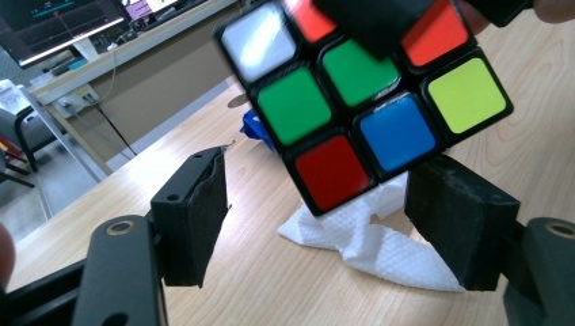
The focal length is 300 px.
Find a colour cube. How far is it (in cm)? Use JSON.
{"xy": [362, 113], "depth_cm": 8.0}
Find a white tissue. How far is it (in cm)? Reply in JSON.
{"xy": [377, 250], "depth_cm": 19.1}
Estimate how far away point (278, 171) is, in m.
0.308
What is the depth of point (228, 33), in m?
0.076
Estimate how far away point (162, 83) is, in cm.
153.5
